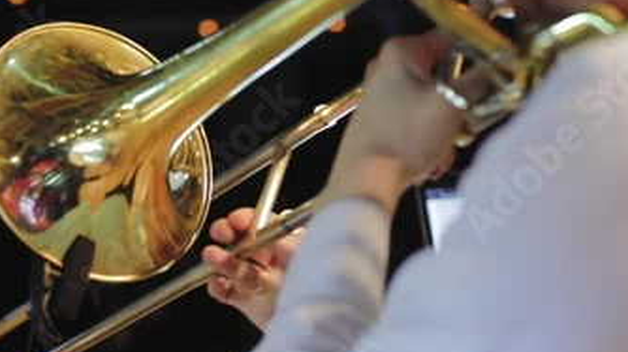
Q1. Could you tell me whether the trombone bell would fit into a gap 0.4 metres wide? Reply YES or NO.
A1. YES

Q2. Camera distance of the trombone bell, in m? Tell me briefly.
A2. Looks like 1.36 metres.

